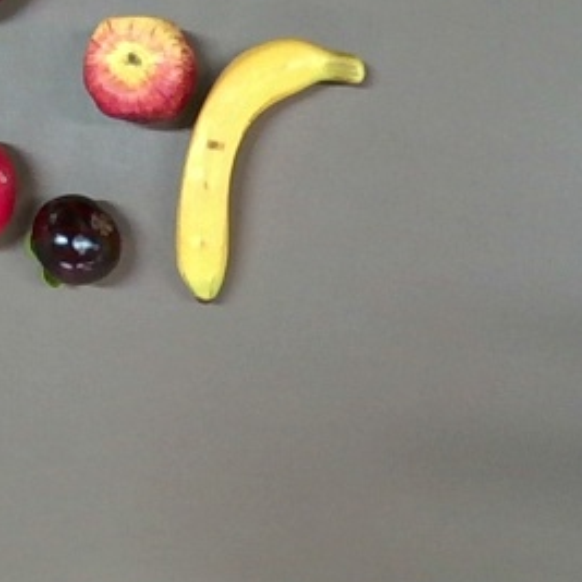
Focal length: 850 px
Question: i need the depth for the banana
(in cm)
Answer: around 54.4 cm

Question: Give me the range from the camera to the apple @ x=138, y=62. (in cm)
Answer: around 52.0 cm

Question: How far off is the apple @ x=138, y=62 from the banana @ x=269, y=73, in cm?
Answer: around 8.4 cm

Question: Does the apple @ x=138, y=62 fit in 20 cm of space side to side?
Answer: yep

